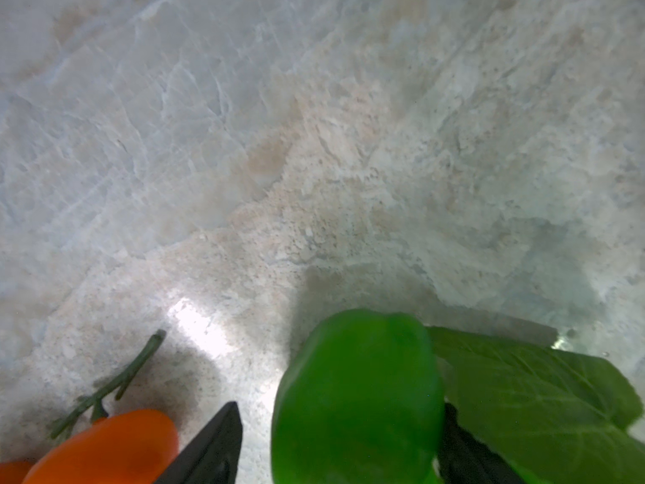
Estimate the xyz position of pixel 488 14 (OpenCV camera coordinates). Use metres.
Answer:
(0.058, -0.074, 0.098)

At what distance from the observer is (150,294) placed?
0.115 metres

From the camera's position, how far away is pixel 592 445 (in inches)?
2.62

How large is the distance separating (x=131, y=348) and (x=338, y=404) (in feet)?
0.304

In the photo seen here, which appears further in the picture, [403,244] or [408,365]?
[403,244]

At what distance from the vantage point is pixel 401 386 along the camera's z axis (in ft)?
0.243

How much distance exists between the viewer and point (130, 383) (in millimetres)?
120

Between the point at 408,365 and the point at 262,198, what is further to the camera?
the point at 262,198

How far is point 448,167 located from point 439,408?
7.7cm

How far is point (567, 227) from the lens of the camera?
107 millimetres

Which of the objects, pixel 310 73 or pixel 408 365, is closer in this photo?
pixel 408 365

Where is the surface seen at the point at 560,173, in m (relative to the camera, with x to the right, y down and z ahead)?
(0.091, -0.024, 0.105)

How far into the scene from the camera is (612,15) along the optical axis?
9.7cm

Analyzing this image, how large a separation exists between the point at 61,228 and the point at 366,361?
0.120m

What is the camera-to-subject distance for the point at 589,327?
0.370ft

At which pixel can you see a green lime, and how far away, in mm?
[359, 404], 73 mm

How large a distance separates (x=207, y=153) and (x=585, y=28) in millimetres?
141

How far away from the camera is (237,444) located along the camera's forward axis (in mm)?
89
